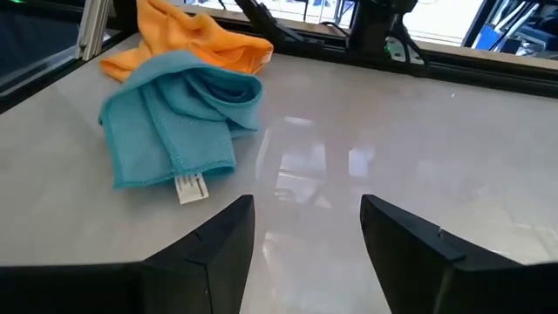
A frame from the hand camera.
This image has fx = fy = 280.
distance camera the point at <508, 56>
18.9 inches
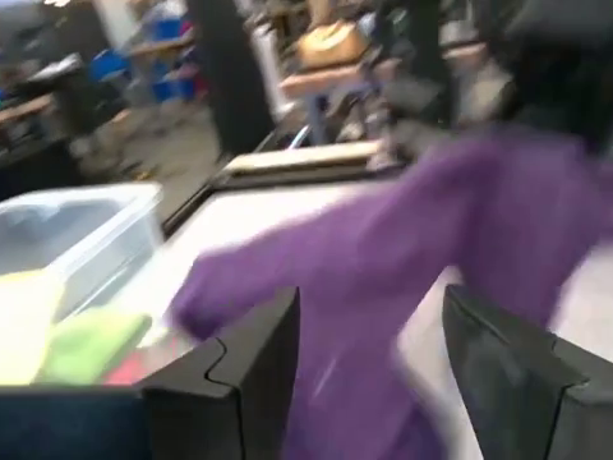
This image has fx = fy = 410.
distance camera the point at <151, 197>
13.7 inches
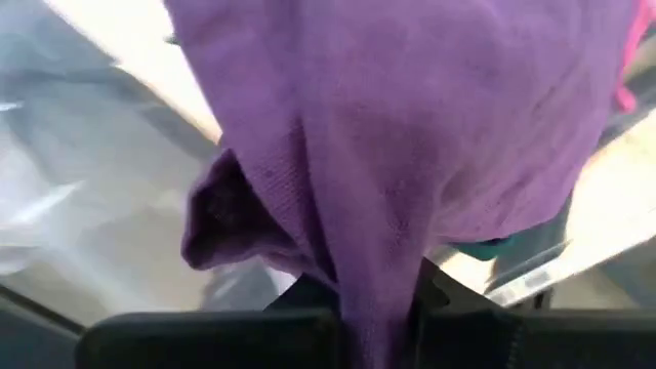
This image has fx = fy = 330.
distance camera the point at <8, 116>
9.7 inches
